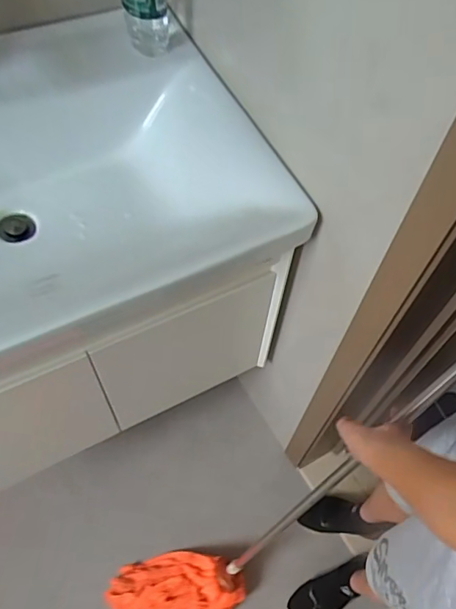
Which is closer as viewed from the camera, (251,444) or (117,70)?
(117,70)

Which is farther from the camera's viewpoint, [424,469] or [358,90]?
[358,90]

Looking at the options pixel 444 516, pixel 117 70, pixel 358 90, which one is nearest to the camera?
pixel 444 516

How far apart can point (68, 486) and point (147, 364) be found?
55.9 cm

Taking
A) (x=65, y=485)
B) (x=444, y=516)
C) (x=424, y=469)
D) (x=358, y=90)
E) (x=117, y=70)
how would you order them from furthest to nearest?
(x=65, y=485), (x=117, y=70), (x=358, y=90), (x=424, y=469), (x=444, y=516)

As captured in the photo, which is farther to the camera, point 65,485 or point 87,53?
point 65,485

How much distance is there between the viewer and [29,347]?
69.4 cm

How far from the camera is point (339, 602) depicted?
45.04 inches

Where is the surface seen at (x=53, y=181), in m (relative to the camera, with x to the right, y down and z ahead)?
(-0.280, -0.179, 0.972)

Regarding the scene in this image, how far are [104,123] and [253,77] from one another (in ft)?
0.845

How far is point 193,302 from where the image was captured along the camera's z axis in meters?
0.894

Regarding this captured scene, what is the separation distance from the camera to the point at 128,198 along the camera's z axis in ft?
3.224

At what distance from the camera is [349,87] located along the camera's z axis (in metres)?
0.723

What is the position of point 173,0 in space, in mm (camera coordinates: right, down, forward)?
(-73, -466, 1006)

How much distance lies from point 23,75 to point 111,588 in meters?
1.087

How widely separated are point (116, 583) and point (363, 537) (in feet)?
2.216

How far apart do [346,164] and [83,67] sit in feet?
1.496

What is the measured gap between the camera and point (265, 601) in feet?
3.916

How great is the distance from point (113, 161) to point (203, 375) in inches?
17.85

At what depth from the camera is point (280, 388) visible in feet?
4.205

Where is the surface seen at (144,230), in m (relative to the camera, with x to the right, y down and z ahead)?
(-0.130, -0.104, 0.928)

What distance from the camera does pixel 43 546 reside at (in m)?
1.311

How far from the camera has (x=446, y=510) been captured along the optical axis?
1.252 feet
